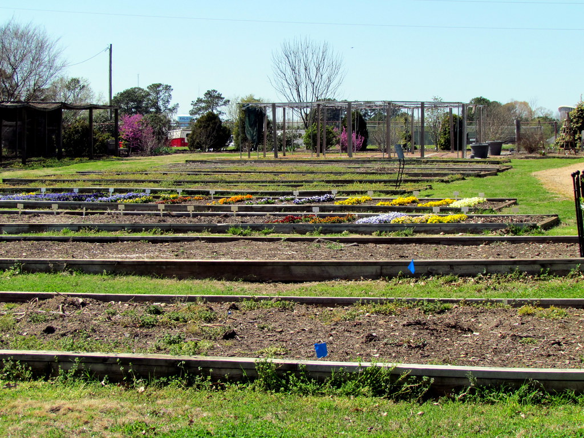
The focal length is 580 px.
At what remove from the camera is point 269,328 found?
5.59 metres

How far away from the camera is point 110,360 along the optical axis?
472 cm

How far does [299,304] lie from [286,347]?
1262 mm

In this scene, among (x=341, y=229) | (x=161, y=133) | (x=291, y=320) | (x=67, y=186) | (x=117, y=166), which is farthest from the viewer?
(x=161, y=133)

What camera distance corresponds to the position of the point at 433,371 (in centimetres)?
430

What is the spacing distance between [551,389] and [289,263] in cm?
410

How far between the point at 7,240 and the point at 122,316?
528cm

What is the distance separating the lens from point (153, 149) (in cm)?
4106

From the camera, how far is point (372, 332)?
5.36m

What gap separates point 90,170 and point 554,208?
19.1 metres

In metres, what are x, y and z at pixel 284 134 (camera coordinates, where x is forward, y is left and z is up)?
(33.22, 0.41, 4.88)

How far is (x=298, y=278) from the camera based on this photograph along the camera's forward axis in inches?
305

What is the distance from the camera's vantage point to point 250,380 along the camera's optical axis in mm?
4531

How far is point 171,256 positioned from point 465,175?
43.2ft

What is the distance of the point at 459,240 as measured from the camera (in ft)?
29.1

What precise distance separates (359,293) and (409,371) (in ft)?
8.26

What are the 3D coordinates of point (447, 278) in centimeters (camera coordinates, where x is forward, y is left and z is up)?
(729, -197, -75)

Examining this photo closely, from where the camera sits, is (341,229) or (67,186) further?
(67,186)

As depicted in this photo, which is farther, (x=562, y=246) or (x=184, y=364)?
(x=562, y=246)

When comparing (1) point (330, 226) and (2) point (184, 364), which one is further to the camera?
(1) point (330, 226)

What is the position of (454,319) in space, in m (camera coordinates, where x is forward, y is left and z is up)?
(5.69, -1.61, -0.99)

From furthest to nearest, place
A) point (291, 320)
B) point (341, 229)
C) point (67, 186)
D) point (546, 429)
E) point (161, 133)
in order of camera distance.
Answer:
1. point (161, 133)
2. point (67, 186)
3. point (341, 229)
4. point (291, 320)
5. point (546, 429)

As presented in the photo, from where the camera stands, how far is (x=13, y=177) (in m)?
22.5
